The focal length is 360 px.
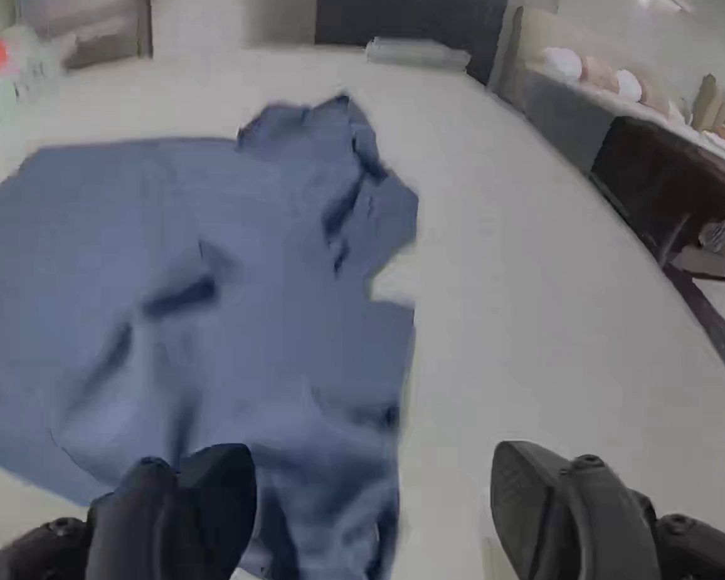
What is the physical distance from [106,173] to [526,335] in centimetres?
48.9

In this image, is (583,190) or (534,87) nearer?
(583,190)

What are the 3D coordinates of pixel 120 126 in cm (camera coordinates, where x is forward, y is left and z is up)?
(48.6, 42.3, 28.0)

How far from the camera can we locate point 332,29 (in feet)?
7.361

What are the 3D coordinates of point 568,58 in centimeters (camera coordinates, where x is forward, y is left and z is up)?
(191.8, -145.8, 167.2)

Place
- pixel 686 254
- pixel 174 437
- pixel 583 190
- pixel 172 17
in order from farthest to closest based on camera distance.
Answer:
1. pixel 172 17
2. pixel 686 254
3. pixel 583 190
4. pixel 174 437

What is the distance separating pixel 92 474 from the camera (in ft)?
0.434

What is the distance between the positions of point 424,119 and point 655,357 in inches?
19.39

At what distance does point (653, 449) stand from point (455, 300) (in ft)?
0.606

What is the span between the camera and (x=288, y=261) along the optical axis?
0.853 ft

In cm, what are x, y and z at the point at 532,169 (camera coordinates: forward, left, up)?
(45.4, -24.2, 17.3)

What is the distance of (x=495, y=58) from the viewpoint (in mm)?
2403

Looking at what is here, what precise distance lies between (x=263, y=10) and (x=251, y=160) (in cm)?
267.0

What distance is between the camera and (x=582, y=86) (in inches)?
68.12

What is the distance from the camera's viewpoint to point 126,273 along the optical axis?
0.779 ft

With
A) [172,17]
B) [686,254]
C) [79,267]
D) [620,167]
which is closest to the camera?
[79,267]

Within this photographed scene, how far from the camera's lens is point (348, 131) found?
421 mm

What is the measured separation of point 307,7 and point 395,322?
2.878 meters

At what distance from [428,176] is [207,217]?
0.243 metres

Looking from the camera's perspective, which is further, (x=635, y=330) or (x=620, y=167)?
(x=620, y=167)

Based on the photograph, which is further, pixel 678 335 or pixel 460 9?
pixel 460 9

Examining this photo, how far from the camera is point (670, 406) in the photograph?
0.197 metres

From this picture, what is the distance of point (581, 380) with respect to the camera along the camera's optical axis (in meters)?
0.214
